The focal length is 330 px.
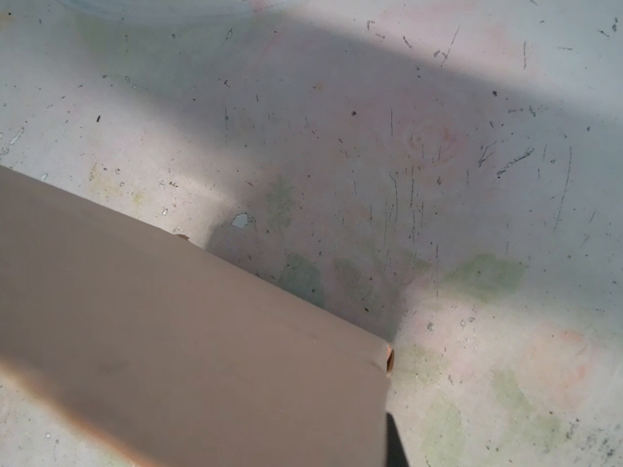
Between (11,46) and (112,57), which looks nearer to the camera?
(112,57)

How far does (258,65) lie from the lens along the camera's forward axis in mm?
266

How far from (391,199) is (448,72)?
0.09m

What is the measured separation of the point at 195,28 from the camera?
0.29m

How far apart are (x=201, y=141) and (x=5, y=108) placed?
0.18 meters

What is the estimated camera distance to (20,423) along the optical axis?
11.32 inches

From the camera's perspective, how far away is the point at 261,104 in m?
0.26

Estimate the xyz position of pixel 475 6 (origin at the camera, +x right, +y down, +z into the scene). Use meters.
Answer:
(0.116, -0.149, 0.220)

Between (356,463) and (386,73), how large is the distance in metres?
0.23

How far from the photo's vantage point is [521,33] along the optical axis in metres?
0.21

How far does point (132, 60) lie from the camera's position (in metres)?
0.30

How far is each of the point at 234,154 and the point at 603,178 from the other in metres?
0.25

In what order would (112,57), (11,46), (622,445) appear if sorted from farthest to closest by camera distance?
(11,46)
(112,57)
(622,445)

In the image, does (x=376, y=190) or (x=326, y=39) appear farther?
(x=326, y=39)

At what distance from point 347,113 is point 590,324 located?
0.20 metres

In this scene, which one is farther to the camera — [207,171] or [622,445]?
[207,171]

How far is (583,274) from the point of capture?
0.585ft

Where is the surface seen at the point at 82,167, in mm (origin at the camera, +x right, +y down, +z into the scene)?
(-175, -49, 302)

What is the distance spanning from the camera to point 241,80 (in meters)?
0.27

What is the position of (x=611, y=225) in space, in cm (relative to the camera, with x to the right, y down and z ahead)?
(18.4, -0.5, 17.6)

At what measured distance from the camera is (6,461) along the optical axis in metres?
0.29

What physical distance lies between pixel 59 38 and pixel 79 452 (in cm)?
30.8

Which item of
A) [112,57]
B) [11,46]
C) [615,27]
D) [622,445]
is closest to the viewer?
[622,445]
